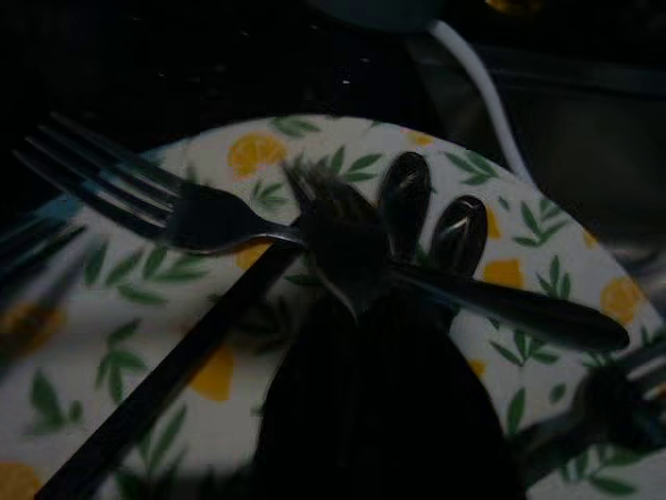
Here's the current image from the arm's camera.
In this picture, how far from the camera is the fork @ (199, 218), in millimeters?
Approximately 120 millimeters.
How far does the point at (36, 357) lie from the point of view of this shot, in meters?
Approximately 0.108 meters.
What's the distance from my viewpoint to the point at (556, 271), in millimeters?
Its depth is about 151 millimeters.
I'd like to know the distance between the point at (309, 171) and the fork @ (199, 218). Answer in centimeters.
approx 4.6 centimeters
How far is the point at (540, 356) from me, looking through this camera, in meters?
That's 0.133 meters.
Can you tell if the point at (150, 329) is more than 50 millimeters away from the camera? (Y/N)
Y.
